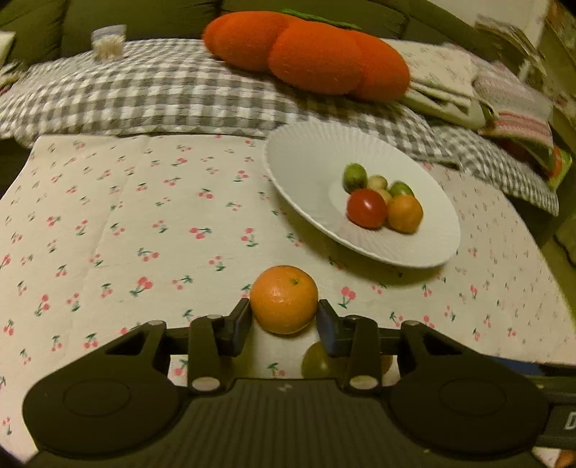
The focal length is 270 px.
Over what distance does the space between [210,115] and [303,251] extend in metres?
0.21

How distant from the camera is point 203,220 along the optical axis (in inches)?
8.46

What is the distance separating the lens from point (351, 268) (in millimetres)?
207

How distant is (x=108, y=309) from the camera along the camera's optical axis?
148mm

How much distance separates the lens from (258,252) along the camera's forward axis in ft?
0.66

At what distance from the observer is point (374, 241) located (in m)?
0.21

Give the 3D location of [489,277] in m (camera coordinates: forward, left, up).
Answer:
(0.239, -0.234, -0.041)

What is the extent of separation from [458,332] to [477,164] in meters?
0.36

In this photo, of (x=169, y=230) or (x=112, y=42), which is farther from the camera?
(x=112, y=42)

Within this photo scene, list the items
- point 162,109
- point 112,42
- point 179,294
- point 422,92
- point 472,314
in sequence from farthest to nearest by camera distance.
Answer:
point 422,92, point 112,42, point 162,109, point 472,314, point 179,294

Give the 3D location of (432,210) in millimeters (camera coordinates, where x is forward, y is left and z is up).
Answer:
(255, -158, 34)

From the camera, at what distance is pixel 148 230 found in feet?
0.65

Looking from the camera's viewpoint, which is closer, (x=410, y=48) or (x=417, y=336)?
(x=417, y=336)

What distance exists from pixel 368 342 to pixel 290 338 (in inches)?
3.46

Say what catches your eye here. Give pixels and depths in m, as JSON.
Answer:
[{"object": "small orange fruit", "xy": [405, 213], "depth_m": 0.217}, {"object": "white fluted plate", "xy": [310, 187], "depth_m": 0.245}, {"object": "checked blanket", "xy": [144, 94], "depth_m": 0.268}, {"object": "orange pumpkin cushion", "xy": [310, 58], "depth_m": 0.269}, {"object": "cherry-print worktop", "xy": [144, 223], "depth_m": 0.200}, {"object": "red tomato", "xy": [366, 209], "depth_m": 0.223}]

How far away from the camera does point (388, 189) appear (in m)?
0.26

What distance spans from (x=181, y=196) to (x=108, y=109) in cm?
18.3

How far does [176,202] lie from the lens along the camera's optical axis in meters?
0.22
